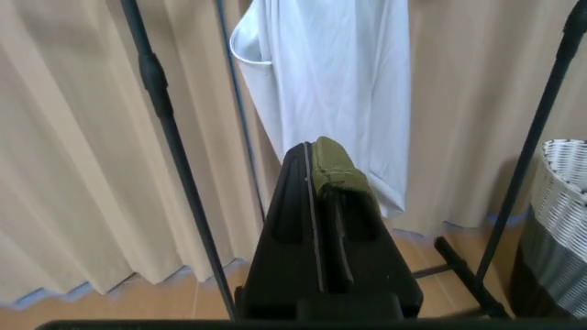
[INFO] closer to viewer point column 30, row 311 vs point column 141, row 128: point column 141, row 128
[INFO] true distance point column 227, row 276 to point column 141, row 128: 611 millimeters
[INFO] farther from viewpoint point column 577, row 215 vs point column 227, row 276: point column 227, row 276
